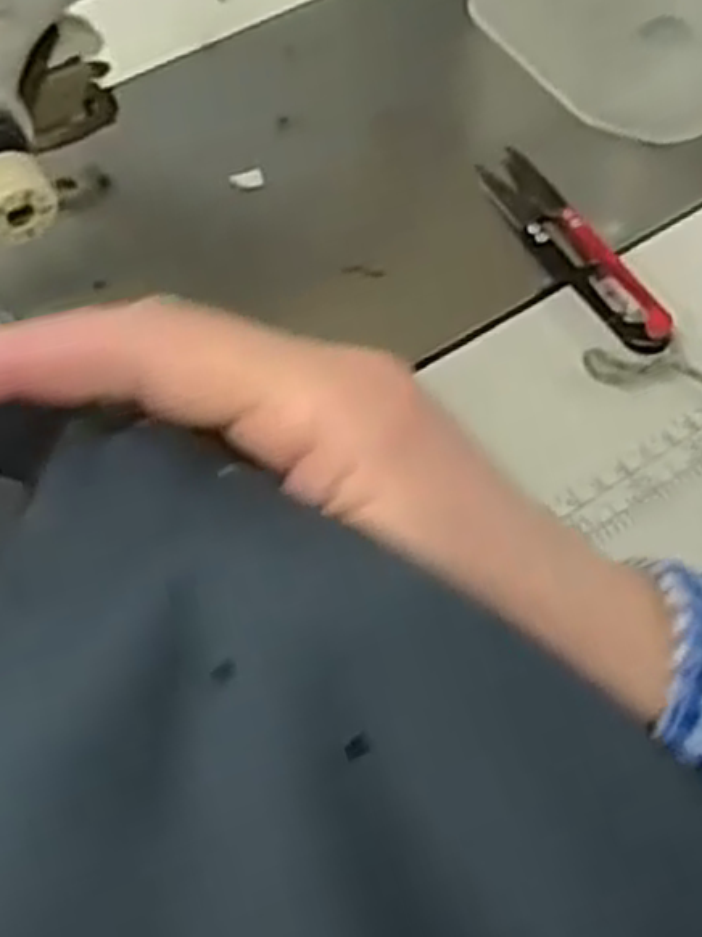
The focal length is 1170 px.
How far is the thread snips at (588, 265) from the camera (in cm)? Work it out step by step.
Edges: (485, 166), (662, 353)
Actual size ≈ 9.5 cm
Apparent size = √((662 − 485)² + (353 − 166)²) = 257 px
Distance from the camera = focal length × actual size / apparent size = 1170 × 9.5 / 257 = 43.2 cm
